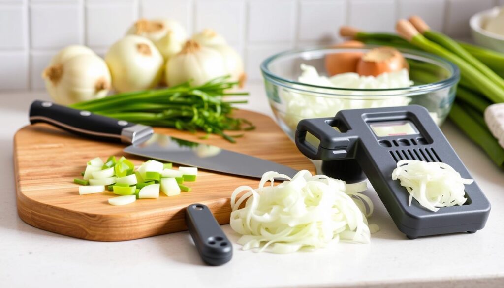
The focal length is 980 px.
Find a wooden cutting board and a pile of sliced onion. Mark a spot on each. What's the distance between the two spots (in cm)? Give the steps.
Wooden cutting board: pixel (141, 217), depth: about 99.6 cm
Pile of sliced onion: pixel (300, 213), depth: about 97.6 cm
Gap in the image plane: about 16.1 cm
Depth gap = 99.6 - 97.6 = 2.0 cm
Straight-line distance = sqrt(gap in the image plane^2 + depth gap^2) = sqrt(16.1^2 + 2.0^2) = 16.2 cm
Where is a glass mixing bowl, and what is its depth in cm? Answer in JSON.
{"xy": [337, 99], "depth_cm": 116.7}
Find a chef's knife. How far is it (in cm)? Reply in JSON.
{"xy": [152, 141], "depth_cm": 118.0}
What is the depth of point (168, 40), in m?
1.410
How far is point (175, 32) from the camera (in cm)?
142.9
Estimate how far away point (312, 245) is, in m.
0.984
